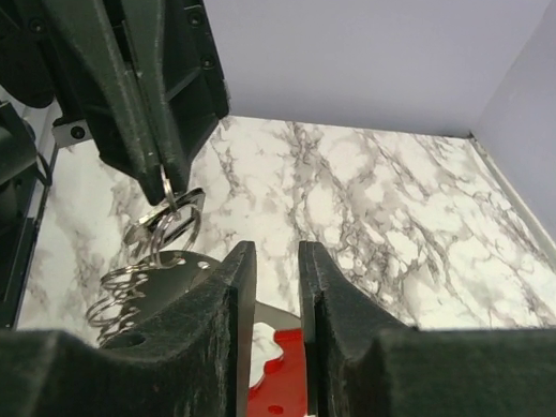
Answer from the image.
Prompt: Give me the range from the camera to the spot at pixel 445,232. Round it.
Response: 68 cm

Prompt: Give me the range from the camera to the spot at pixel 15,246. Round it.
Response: 49 cm

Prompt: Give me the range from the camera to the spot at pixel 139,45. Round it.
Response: 15 cm

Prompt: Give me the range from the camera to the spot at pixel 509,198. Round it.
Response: 78 cm

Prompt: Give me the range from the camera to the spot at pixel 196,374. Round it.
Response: 6 cm

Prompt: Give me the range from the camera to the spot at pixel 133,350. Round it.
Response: 7 cm

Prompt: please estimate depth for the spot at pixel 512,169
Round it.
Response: 82 cm

